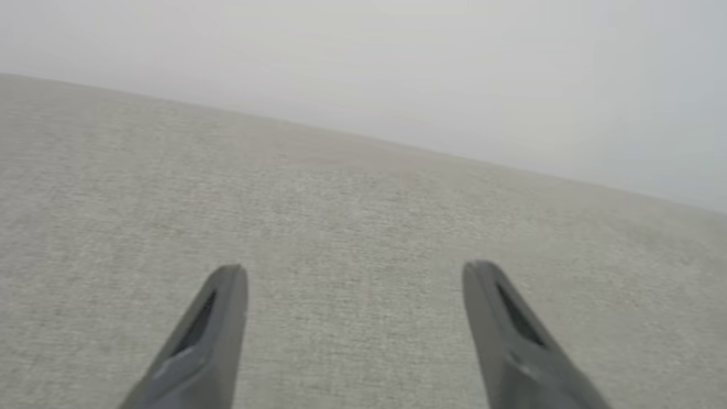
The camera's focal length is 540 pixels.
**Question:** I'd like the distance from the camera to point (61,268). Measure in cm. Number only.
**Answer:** 23.0

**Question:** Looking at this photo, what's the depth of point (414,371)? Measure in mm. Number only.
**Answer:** 225

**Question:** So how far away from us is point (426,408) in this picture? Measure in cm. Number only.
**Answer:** 21.2

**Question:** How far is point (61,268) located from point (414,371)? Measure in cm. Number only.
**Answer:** 15.5

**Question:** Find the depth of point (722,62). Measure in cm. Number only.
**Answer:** 56.8

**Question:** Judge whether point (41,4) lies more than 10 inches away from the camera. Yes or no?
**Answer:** Yes.

